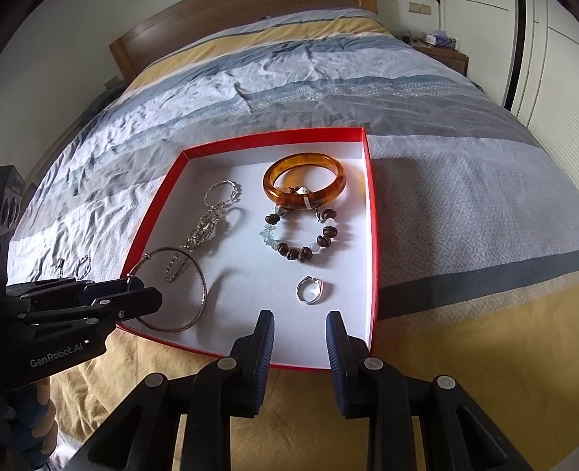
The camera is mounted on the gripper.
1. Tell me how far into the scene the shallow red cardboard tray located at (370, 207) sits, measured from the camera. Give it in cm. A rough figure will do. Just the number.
16
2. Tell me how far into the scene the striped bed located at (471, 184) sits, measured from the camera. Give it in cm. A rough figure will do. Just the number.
19
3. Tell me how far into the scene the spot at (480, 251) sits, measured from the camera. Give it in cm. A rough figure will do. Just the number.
15
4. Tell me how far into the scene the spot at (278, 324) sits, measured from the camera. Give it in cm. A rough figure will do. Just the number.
16
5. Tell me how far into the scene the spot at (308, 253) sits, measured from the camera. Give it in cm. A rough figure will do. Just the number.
18
